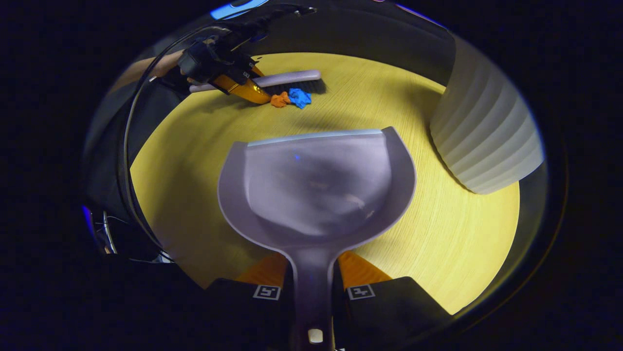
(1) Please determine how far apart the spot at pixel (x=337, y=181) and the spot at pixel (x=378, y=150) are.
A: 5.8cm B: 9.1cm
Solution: A
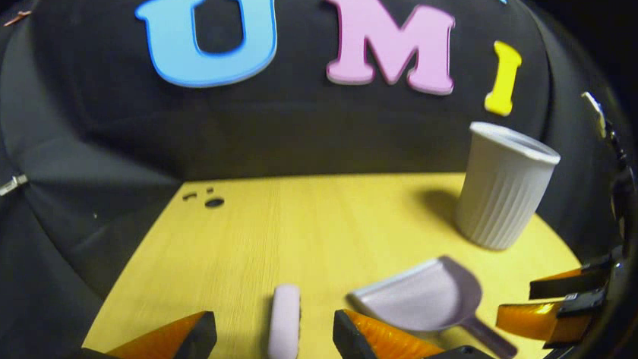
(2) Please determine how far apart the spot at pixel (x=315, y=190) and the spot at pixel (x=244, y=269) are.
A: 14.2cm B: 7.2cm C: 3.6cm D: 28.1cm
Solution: D
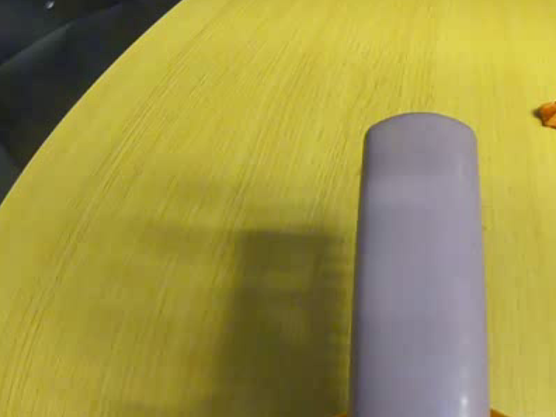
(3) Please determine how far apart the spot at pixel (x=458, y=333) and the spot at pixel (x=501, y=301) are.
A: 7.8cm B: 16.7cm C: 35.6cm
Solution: B
